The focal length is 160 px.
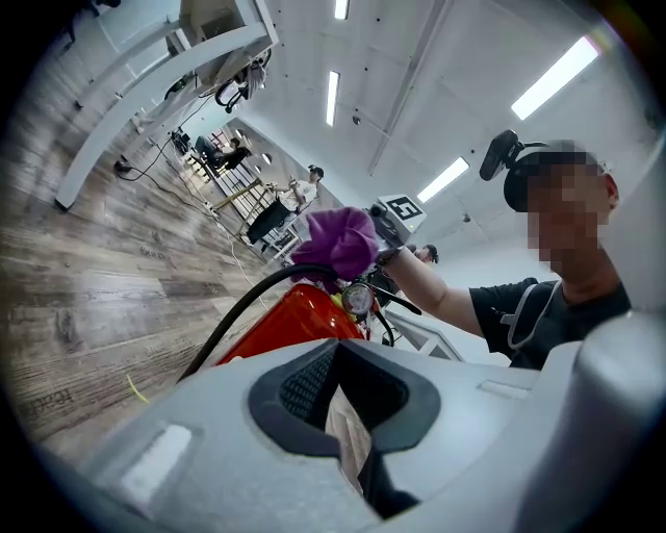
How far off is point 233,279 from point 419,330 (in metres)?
1.428

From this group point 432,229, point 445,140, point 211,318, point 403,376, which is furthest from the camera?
point 432,229

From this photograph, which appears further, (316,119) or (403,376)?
(316,119)

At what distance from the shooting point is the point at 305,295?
0.547 feet

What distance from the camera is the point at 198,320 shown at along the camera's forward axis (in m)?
0.436

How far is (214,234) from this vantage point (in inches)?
45.17

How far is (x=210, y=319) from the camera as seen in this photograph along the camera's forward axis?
0.497 meters

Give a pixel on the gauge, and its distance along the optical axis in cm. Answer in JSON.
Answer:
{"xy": [357, 299], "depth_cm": 17.9}

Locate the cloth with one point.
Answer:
(336, 242)

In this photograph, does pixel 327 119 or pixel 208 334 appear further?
pixel 327 119

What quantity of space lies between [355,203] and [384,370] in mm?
4075

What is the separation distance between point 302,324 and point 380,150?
3945 mm

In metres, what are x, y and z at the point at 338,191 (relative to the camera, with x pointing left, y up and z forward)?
(-0.103, 1.836, 3.796)

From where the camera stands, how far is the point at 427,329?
1051mm

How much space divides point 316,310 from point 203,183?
3.271 m

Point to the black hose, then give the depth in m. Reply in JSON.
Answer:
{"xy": [239, 313], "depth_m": 0.179}

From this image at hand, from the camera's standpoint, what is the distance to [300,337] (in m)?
0.148

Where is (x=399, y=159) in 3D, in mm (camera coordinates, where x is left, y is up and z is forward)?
(-1364, 2199, 2866)

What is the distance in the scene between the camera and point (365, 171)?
3.864 meters

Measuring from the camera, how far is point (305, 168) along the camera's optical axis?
3.790 metres
